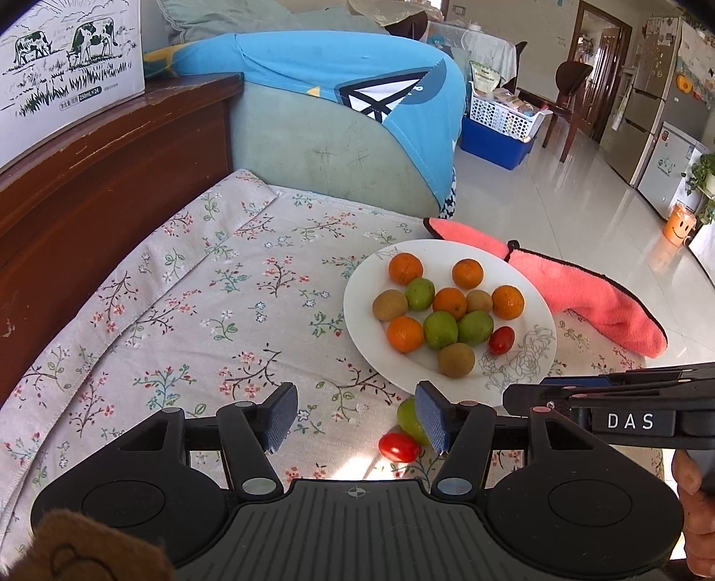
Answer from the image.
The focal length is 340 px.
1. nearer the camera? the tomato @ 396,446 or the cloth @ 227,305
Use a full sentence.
Of the two, the tomato @ 396,446 and the cloth @ 227,305, the one nearest the camera is the tomato.
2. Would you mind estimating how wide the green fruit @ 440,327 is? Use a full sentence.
For the green fruit @ 440,327, the width is 3.0 cm.
